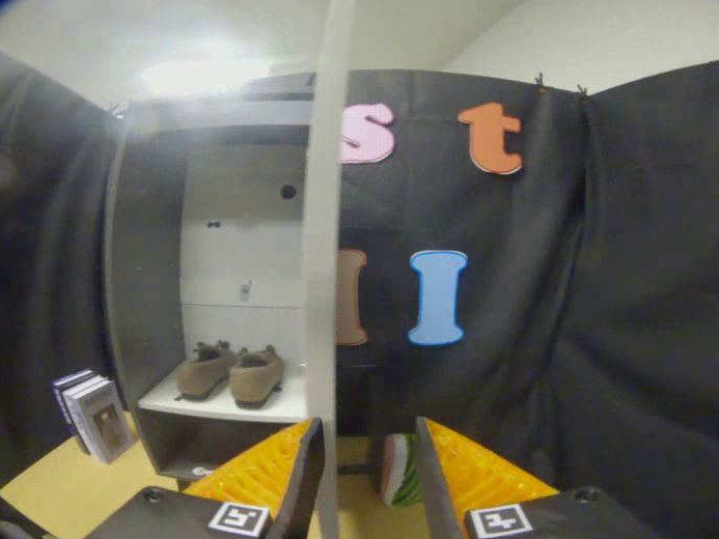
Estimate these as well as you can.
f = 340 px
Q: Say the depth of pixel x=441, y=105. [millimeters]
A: 880
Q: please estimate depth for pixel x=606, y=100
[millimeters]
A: 694
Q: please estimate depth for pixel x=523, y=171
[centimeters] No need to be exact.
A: 88
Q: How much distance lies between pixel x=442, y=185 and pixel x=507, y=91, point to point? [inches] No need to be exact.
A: 17
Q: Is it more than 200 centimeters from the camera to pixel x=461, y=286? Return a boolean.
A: false
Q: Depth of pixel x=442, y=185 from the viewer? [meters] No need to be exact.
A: 0.90
